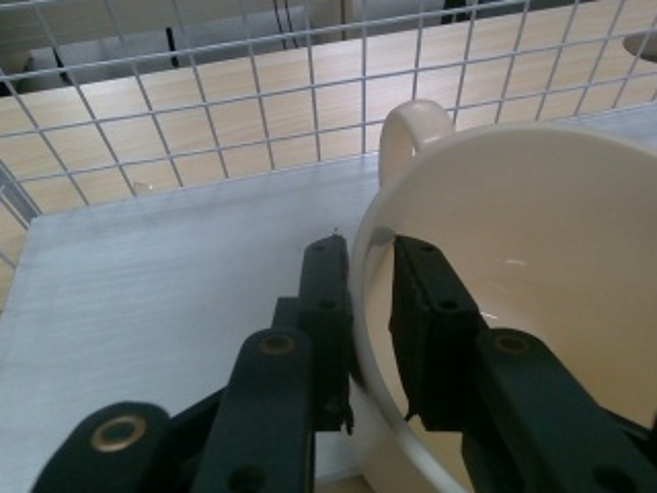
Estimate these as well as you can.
Looking through the camera, the cup at (588,309) is about 16 cm away.
The direct distance between pixel (267,222) and the cup at (588,309) works out to 14 cm.
Between pixel (329,167) and pixel (575,356), the one more in the foreground is pixel (575,356).
